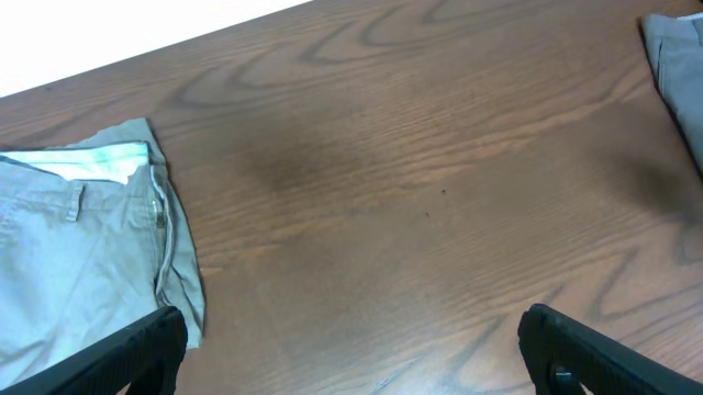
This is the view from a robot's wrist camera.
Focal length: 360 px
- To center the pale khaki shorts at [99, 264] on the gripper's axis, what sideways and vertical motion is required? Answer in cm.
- Move 27.1 centimeters left and 15.7 centimeters down.
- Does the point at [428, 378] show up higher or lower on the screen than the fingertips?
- In the photo, the point at [428, 378] appears lower than the fingertips.
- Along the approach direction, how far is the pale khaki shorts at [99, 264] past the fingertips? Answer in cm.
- About 23.4 centimeters, forward only.
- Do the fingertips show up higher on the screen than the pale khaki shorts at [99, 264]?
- No.
